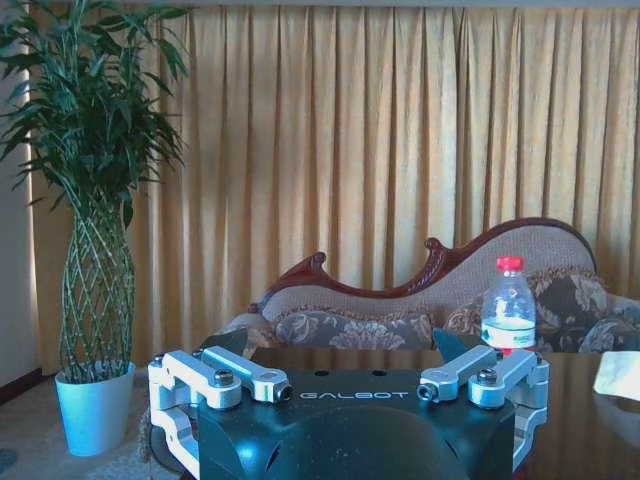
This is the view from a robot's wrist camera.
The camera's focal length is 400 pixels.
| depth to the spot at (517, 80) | 2.41 m. |
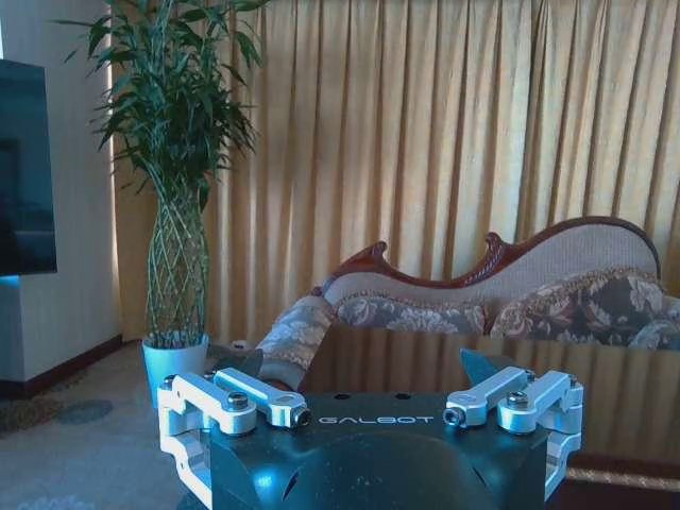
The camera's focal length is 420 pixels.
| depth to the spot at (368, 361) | 0.80 m. |
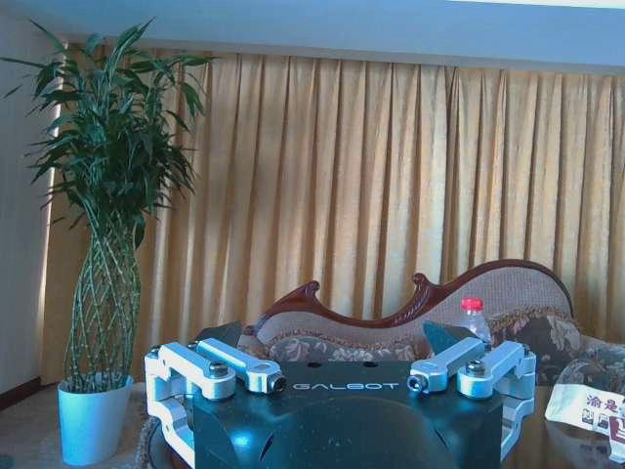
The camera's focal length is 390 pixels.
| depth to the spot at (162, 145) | 1.94 m. |
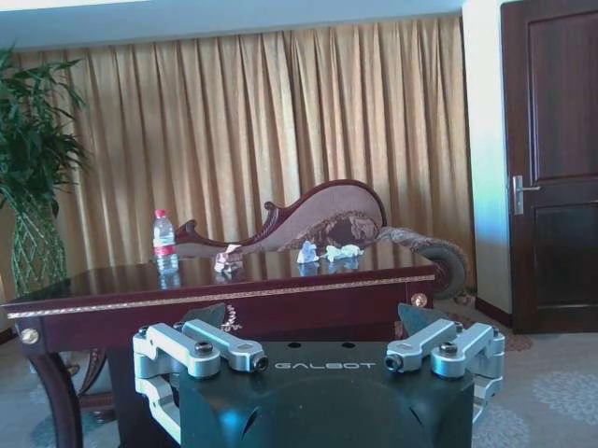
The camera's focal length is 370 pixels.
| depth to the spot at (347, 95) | 3.07 m. |
